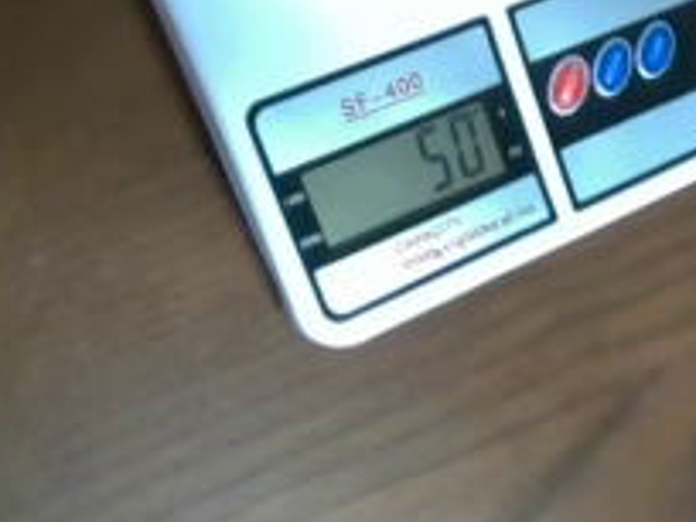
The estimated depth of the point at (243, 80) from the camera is 26 centimeters.
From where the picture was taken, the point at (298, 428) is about 28 centimeters away.
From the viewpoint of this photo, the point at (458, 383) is 29 centimeters away.
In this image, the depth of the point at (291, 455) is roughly 28 centimeters.
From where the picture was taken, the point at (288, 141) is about 26 centimeters away.
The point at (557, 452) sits 30 centimeters from the camera.
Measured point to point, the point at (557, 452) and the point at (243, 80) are 13 centimeters apart.
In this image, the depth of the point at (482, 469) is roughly 29 centimeters.
